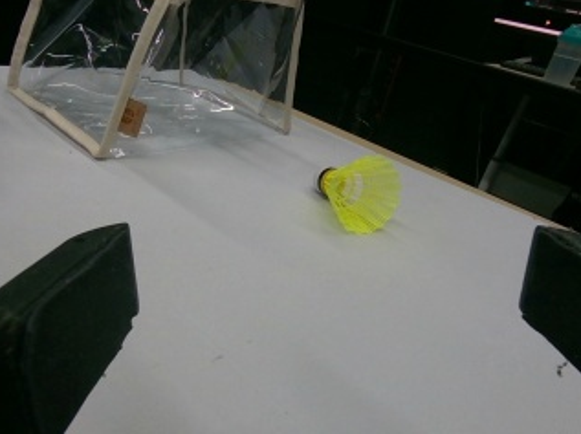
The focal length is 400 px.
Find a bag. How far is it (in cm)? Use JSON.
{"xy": [136, 68], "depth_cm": 34.0}
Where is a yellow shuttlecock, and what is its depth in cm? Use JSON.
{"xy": [358, 185], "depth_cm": 34.4}
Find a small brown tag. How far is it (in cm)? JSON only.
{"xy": [134, 112], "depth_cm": 34.8}
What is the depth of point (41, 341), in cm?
5.4
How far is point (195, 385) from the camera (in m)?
0.178
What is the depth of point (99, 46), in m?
0.415
